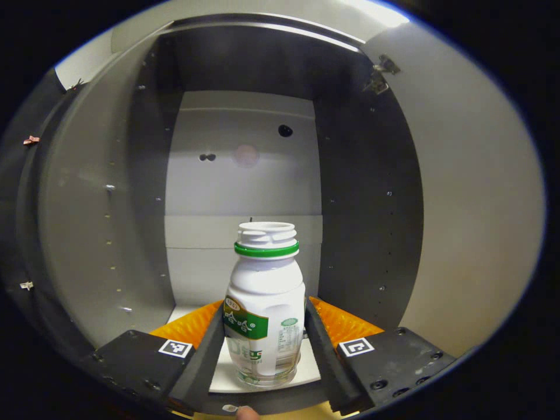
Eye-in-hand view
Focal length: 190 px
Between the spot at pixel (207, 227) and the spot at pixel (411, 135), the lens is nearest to the spot at pixel (411, 135).
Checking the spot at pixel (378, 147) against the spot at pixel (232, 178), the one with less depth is the spot at pixel (378, 147).
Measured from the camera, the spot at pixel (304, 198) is 43 cm away.
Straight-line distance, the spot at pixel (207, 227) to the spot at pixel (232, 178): 13 cm.
